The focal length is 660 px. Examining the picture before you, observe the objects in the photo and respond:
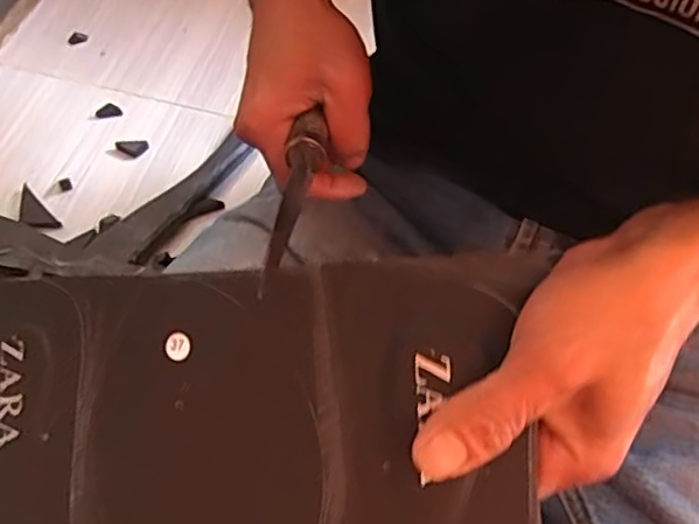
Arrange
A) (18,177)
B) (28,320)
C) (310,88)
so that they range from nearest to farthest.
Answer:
(28,320) < (310,88) < (18,177)

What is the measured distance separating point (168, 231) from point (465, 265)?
0.364 metres

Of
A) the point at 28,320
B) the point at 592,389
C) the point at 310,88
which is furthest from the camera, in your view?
the point at 310,88

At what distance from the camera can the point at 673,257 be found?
230mm

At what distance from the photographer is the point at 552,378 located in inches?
8.60

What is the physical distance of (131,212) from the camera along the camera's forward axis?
0.577 meters

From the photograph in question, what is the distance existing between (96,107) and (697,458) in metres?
0.576

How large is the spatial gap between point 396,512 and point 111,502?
0.371 ft

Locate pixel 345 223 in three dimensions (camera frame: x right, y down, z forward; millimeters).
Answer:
(-2, -23, 390)

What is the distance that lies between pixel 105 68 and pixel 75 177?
13.9 centimetres

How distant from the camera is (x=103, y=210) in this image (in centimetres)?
57.9

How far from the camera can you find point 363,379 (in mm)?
250

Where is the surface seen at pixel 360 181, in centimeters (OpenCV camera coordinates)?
(0.6, -4.4, 35.3)

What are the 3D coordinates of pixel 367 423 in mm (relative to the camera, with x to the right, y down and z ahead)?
(7, 60, 249)

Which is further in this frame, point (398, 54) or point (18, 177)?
point (18, 177)

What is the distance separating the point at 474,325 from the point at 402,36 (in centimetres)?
17.9

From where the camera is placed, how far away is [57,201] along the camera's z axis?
582 millimetres

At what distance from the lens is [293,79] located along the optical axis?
1.045ft

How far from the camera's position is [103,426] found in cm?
27.1

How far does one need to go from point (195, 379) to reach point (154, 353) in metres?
0.021

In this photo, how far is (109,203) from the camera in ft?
1.911

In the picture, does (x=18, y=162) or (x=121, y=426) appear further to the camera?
(x=18, y=162)

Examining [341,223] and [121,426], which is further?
[341,223]
